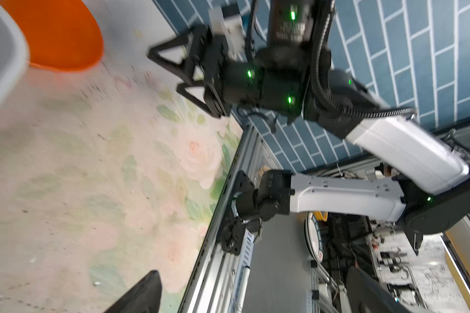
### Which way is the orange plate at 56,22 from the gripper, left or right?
Left.

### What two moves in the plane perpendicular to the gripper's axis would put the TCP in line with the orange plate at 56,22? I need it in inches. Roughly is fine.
10 in to the left; 5 in up.

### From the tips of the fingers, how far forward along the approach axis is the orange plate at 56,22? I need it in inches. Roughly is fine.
10 in.

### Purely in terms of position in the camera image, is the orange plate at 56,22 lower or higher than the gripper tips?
Higher.

